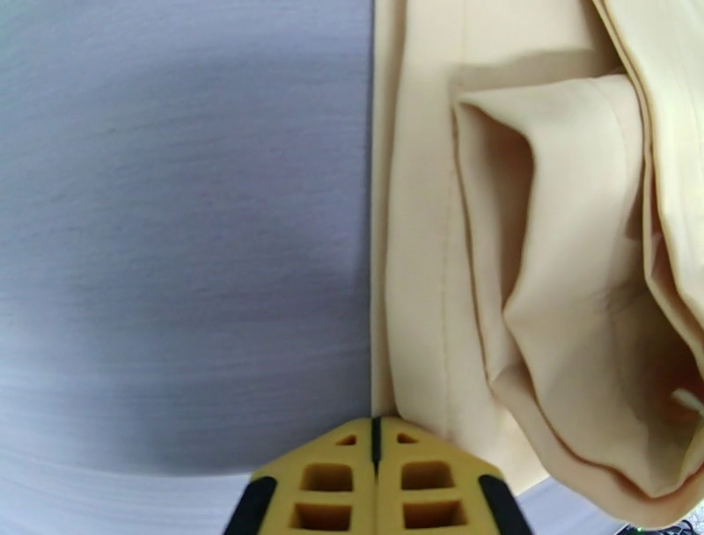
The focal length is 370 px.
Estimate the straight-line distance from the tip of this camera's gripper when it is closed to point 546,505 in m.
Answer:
0.13

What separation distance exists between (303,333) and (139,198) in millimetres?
46

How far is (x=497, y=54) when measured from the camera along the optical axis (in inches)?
2.89

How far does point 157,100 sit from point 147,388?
64mm

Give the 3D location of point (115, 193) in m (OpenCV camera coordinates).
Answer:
(-0.051, -0.014, 0.061)

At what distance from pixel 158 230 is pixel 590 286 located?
11.2 centimetres

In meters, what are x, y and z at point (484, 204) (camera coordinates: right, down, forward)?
(0.026, -0.012, 0.078)

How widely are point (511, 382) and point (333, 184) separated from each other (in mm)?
68

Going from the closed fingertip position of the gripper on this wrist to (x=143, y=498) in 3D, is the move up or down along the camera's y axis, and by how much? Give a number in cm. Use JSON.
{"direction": "down", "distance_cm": 2.4}

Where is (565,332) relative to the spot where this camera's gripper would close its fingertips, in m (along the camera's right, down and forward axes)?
(0.054, -0.028, 0.000)

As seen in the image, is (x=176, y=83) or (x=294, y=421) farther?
(x=294, y=421)

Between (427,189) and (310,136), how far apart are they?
0.03 meters

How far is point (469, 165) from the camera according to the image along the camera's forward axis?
76 millimetres

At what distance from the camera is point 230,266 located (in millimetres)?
72

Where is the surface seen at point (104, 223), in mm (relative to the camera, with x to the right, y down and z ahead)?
(-54, -8, 62)

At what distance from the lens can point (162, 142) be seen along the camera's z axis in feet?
0.20

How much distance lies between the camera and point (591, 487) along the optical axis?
0.237ft

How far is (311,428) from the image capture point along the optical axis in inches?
3.38

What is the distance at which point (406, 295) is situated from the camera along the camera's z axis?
7.8 cm

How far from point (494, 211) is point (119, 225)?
0.08 meters

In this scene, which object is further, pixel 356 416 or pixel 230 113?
pixel 356 416

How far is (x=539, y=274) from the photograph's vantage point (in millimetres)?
82

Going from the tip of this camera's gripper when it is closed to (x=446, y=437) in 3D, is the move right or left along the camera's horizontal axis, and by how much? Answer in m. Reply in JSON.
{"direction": "right", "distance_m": 0.019}

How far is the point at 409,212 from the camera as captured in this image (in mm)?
75
